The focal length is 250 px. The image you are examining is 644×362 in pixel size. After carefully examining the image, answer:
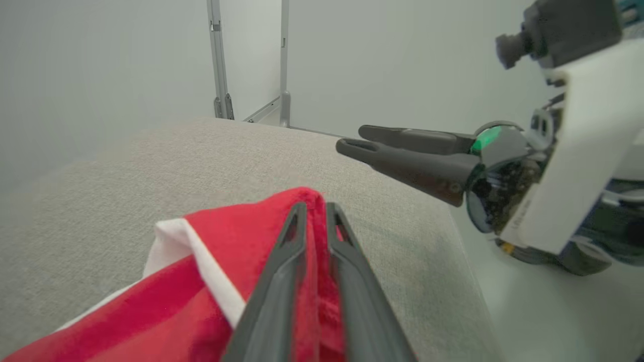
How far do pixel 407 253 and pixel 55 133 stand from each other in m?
0.738

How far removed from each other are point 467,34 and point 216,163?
96.5 centimetres

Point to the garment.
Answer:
[151,311]

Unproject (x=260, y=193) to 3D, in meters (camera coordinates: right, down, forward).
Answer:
(-0.070, 0.003, 0.280)

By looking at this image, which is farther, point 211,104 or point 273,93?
point 273,93

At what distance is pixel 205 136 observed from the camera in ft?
1.320

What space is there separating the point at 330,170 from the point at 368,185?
59 millimetres

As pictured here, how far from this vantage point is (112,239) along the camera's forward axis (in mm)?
193

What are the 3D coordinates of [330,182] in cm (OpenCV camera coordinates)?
(1.0, -1.1, 32.4)

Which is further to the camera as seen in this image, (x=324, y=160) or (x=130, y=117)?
(x=130, y=117)

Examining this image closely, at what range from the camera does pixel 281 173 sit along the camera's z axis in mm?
328

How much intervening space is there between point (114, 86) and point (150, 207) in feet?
1.957

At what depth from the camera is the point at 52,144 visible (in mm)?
505

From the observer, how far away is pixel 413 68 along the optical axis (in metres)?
0.930

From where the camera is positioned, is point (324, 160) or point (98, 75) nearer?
point (324, 160)

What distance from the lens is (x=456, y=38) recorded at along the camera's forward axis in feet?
2.790

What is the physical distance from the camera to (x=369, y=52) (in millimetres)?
943

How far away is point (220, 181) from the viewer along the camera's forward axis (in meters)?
0.290
